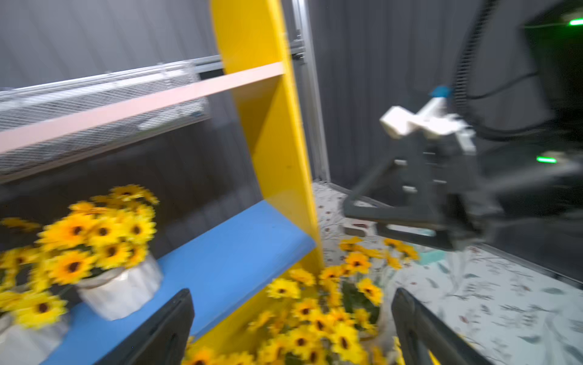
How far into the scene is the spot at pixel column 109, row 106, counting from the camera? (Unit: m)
About 0.164 metres from the camera.
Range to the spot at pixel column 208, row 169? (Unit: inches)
The spot at pixel column 208, row 169 sits about 23.8 inches away.
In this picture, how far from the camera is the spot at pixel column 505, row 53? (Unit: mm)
The spot at pixel column 505, row 53 sits about 345 millimetres away.
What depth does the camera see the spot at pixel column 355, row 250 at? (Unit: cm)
Looks like 31.7 centimetres.
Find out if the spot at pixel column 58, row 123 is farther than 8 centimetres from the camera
Yes.
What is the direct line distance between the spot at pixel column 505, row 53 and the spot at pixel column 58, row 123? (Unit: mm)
Around 592 millimetres, point to point.
